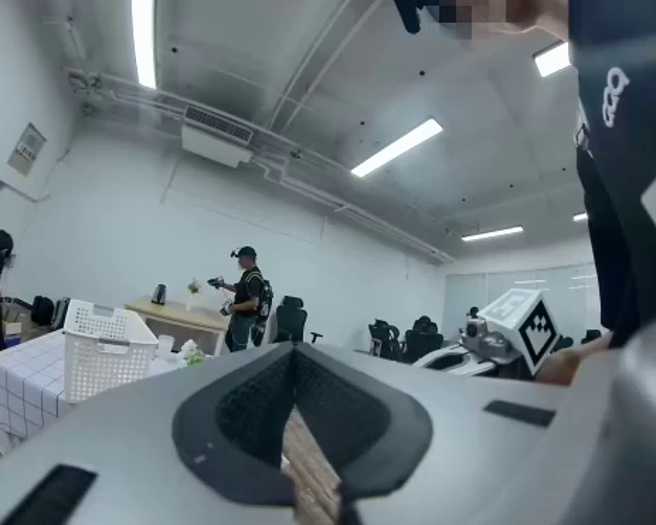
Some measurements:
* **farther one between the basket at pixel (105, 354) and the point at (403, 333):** point at (403, 333)
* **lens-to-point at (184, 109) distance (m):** 1.92
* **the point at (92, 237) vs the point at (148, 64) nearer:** point at (148, 64)
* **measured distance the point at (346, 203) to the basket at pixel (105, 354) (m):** 3.34
